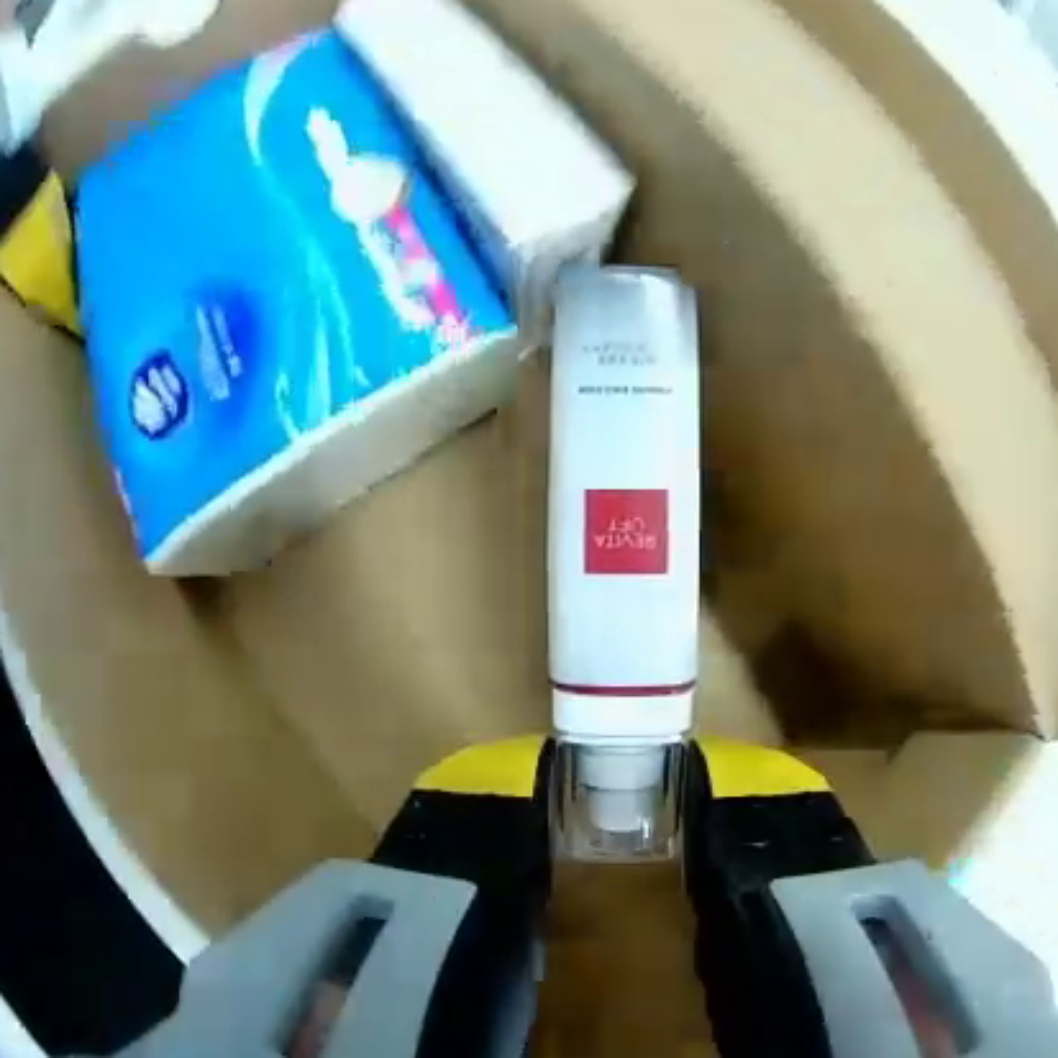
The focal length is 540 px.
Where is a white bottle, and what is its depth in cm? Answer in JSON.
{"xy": [623, 470], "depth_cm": 9.5}
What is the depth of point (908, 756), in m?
0.110
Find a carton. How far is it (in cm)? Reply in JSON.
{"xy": [897, 526], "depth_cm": 9.4}
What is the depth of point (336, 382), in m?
0.093
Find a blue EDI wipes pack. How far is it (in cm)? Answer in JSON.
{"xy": [288, 290], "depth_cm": 9.0}
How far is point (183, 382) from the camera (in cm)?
8.5
